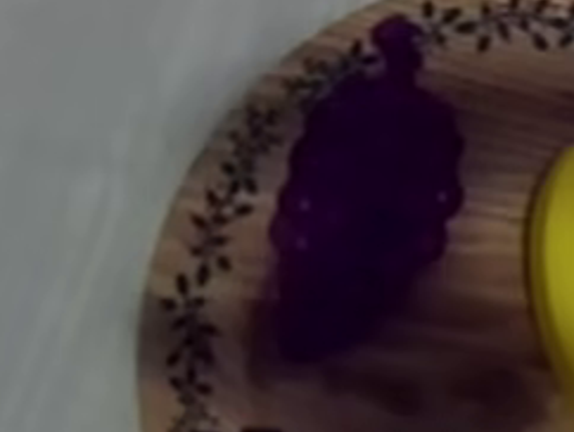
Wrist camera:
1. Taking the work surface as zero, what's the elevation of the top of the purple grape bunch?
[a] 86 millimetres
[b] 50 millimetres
b
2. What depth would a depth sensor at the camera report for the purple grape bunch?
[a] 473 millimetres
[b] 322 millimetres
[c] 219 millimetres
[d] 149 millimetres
b
